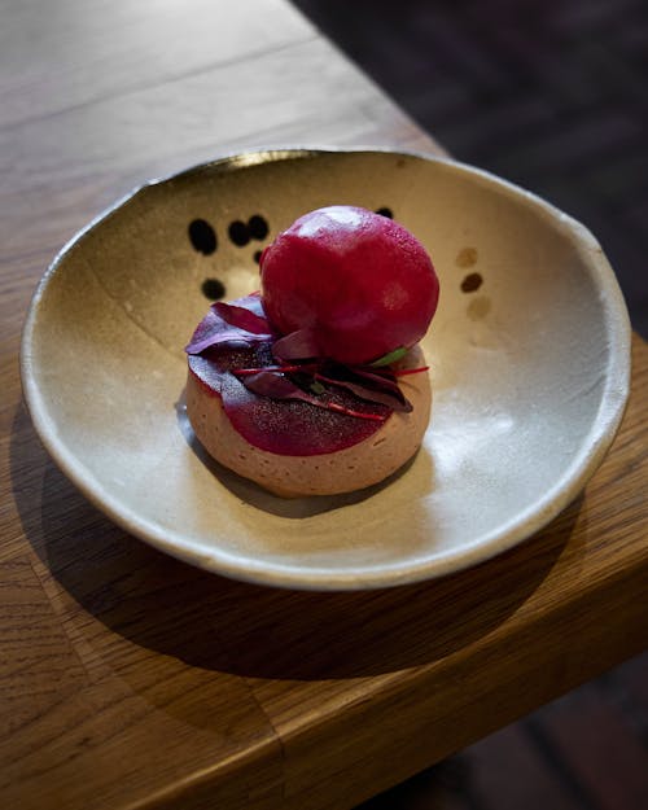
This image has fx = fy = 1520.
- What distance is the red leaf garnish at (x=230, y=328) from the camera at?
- Its depth is about 0.511m.
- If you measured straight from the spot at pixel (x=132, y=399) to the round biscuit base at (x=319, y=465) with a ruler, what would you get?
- About 0.079m, straight-line.
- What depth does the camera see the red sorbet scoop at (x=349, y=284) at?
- 0.475m, roughly.
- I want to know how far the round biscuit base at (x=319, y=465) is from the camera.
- That's 0.487m.
